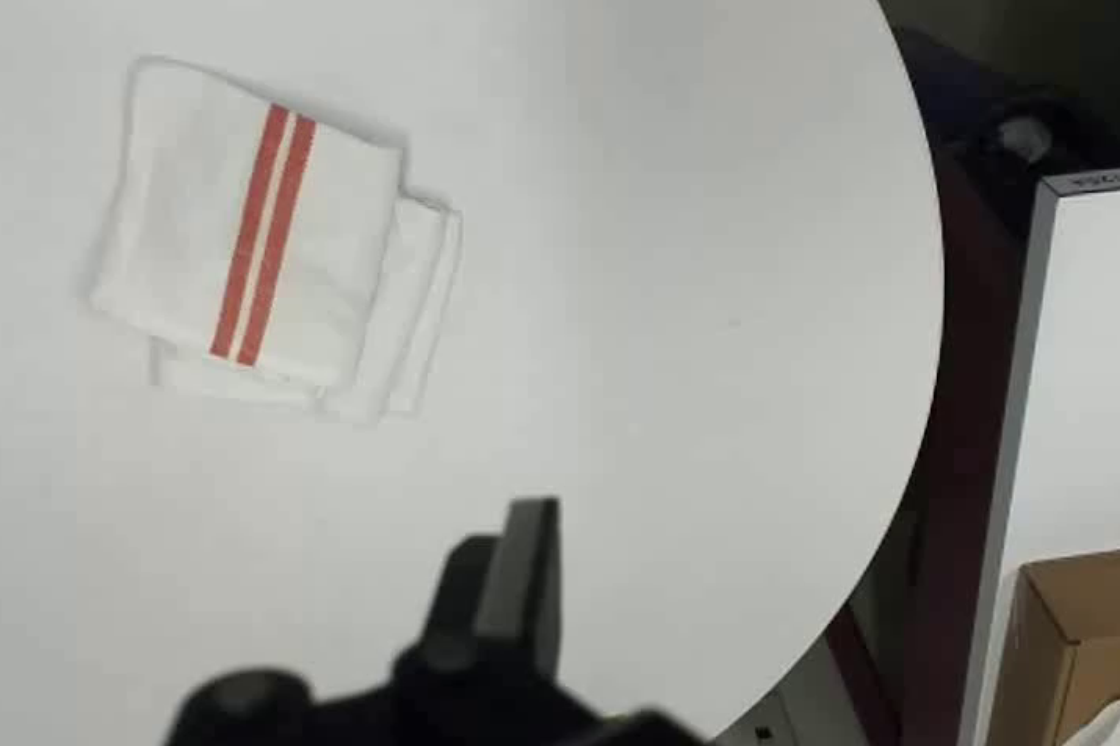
The cloth @ [259, 193] — depth? 59.6 centimetres
Ignore everything else; how wide is the cloth @ [259, 193]? 13.6 centimetres
